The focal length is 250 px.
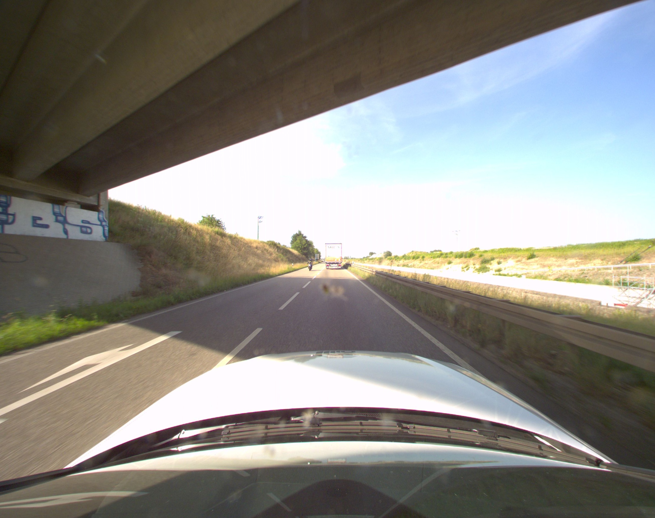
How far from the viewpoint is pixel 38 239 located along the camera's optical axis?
990cm

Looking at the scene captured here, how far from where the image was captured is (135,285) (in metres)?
11.4

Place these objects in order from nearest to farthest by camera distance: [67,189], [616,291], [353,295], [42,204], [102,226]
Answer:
[353,295], [42,204], [67,189], [102,226], [616,291]

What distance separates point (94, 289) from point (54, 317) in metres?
4.81

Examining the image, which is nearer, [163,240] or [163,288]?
[163,288]

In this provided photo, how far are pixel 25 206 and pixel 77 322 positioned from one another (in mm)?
10492

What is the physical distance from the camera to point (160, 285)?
1238 centimetres

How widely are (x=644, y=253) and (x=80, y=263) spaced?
72.7m

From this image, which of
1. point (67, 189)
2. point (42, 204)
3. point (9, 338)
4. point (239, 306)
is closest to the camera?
point (9, 338)

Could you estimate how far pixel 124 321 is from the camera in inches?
253

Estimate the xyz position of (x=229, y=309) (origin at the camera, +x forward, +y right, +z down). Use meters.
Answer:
(7.82, -3.29, 1.62)

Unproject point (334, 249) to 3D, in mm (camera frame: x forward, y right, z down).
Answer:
(37213, 301, -1255)

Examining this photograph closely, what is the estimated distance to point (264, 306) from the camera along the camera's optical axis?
8274 mm

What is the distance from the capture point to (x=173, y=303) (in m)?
8.75

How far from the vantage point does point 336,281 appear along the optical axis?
17.2m

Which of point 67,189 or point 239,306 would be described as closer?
point 239,306

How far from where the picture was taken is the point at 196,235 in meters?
23.6

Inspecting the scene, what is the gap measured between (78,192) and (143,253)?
180 inches

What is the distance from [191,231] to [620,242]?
2960 inches

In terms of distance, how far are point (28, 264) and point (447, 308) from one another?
1362 centimetres

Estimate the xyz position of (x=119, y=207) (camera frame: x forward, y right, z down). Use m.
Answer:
(19.84, -17.18, -3.96)

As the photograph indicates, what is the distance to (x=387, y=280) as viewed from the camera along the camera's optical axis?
39.8 feet

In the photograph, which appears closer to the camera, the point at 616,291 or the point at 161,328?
the point at 161,328
